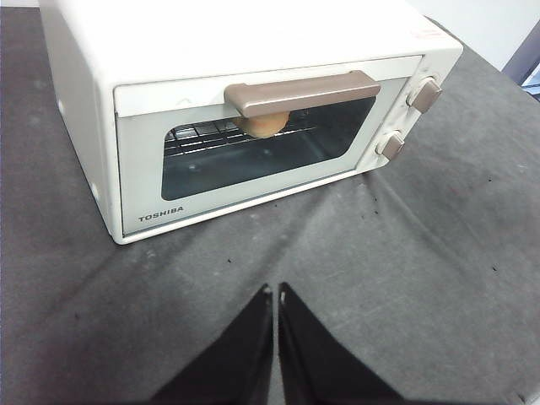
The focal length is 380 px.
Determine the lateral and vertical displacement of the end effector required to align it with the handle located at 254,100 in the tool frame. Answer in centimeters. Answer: Left 1.5 centimeters and up 4.5 centimeters
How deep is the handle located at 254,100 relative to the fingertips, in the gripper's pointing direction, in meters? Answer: 0.157 meters
